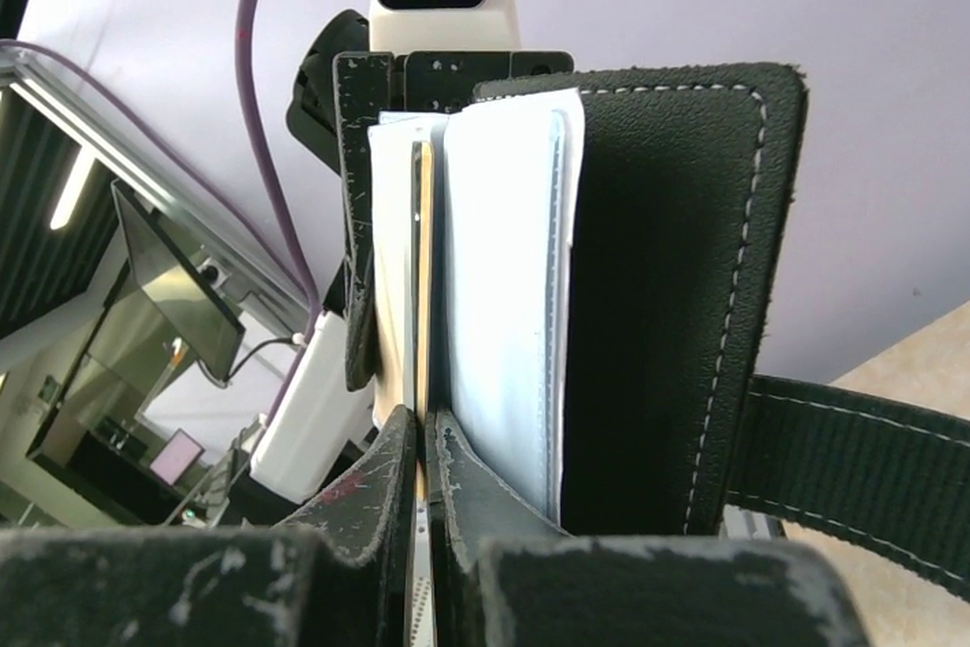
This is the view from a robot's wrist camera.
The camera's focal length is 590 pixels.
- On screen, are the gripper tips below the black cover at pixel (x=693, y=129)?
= yes
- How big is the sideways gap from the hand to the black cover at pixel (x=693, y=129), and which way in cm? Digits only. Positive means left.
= -4.2
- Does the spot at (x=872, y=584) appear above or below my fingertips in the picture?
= below
